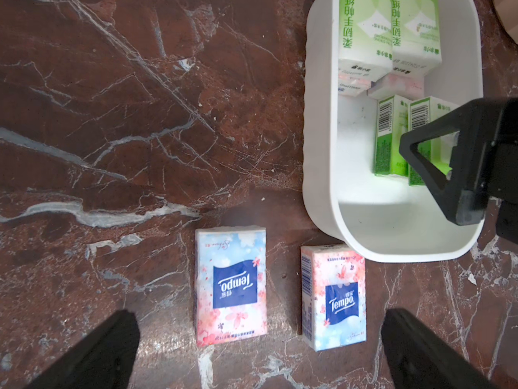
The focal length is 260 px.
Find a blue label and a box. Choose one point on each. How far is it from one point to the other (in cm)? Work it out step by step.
Blue label: at (236, 279), depth ~ 18.5 cm
Box: at (231, 248), depth ~ 18.6 cm
Difference in the image plane ~ 2.0 cm
Depth difference = 18.6 - 18.5 = 0.1 cm
Distance = sqrt(difference in the image plane**2 + depth difference**2) = sqrt(2.0**2 + 0.1**2) = 2.0 cm
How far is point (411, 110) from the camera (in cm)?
24.3
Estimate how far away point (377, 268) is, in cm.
26.5
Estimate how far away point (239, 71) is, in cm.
22.8
